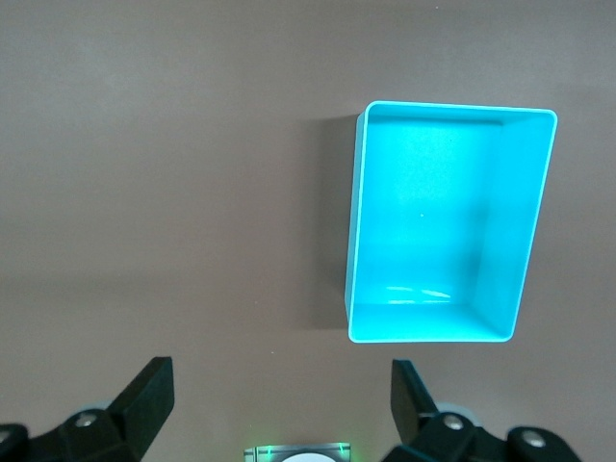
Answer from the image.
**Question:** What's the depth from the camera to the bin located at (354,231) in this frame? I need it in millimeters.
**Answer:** 511 millimeters

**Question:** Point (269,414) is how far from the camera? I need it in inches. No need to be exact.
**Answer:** 26 inches

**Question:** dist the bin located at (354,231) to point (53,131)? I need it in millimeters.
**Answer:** 442 millimeters

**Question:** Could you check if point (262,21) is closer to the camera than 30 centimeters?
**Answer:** No

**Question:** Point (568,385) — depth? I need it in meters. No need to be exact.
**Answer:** 0.68 meters

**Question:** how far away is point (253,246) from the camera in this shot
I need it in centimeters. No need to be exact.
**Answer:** 58 centimeters

